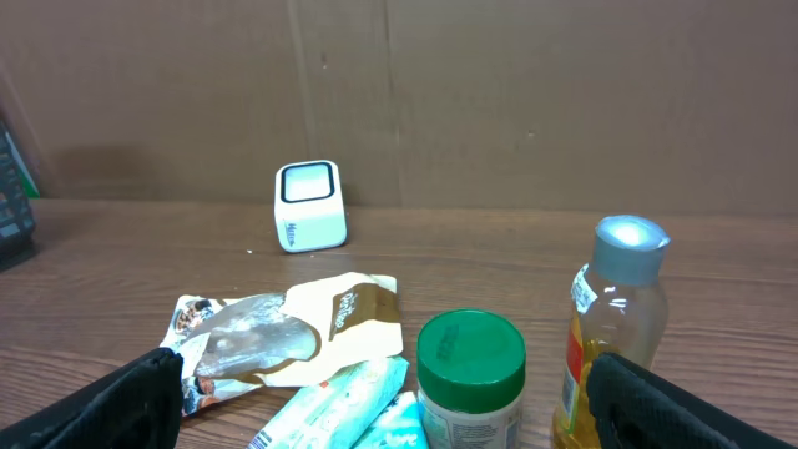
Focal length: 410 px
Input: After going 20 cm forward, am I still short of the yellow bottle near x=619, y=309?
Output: No.
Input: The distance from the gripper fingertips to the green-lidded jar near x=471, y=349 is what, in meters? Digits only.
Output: 0.158
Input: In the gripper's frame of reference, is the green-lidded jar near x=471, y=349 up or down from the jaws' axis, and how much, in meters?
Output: 0.097 down
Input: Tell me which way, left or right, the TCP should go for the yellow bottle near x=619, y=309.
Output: right
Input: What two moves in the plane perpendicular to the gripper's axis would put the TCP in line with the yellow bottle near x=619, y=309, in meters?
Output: 0.110 right and 0.051 down
